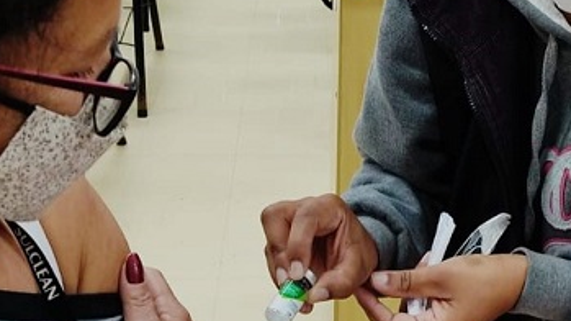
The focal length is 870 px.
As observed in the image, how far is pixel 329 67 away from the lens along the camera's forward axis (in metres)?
3.64

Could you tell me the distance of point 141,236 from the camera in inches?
104

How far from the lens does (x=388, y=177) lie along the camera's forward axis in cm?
108

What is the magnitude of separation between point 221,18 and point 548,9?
129 inches

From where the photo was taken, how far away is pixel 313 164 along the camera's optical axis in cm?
299

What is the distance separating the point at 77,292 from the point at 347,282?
0.95 feet

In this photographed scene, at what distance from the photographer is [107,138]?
841 millimetres

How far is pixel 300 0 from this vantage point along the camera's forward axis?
4.26 meters

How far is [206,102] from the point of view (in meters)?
3.39

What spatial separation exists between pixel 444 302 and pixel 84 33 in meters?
0.46

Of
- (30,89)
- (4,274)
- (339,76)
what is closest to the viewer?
(30,89)

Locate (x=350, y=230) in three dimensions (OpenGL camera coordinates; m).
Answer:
(0.08, -0.08, -1.02)

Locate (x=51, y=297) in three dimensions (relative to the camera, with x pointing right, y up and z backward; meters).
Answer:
(-0.23, -0.13, -0.90)

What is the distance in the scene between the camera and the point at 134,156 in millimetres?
3053

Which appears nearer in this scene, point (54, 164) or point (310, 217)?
point (54, 164)

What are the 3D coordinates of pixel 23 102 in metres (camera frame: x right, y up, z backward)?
(-0.21, 0.05, -0.74)

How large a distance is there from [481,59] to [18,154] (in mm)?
460

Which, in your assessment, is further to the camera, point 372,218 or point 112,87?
point 372,218

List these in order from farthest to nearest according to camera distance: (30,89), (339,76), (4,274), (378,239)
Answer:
(339,76), (378,239), (4,274), (30,89)

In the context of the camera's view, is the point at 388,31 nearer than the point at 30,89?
No

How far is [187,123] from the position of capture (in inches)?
128

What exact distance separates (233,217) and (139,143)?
0.58m

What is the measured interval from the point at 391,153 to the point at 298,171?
1907 mm
